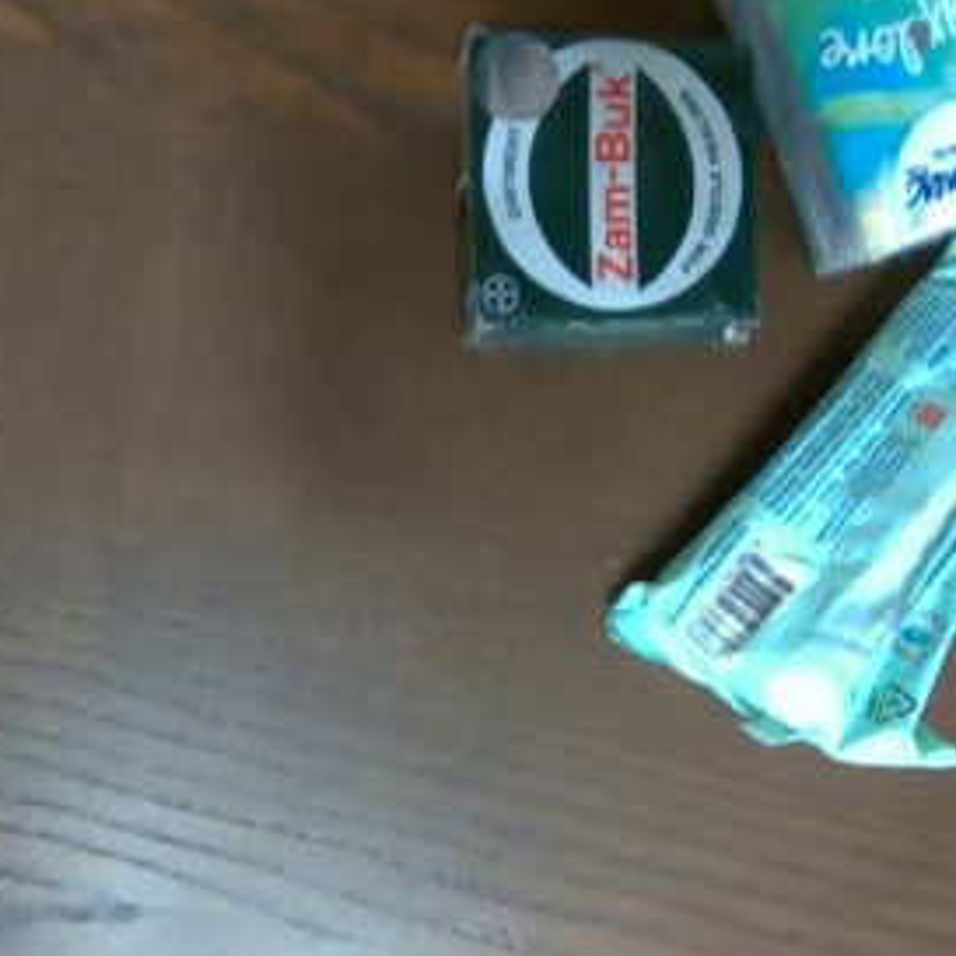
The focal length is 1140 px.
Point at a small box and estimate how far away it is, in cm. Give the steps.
Pixel: (614, 117)
Opposite edges: (611, 36), (611, 344)
Size in pixels = 344 - 36 = 308 px
Actual size ≈ 6.4 cm
Depth = focal length · actual size / size in pixels = 1140 · 6.4 / 308 = 23.7 cm
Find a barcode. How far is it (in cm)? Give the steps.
Pixel: (761, 590)
Opposite edges: (702, 649), (773, 568)
Size in pixels = √((773 - 702)² + (649 - 568)²) = 108 px
Actual size ≈ 2.3 cm
Depth = focal length · actual size / size in pixels = 1140 · 2.3 / 108 = 24.3 cm
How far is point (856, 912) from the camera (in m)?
0.277
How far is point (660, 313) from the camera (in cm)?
24.1
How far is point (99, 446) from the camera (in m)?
0.249
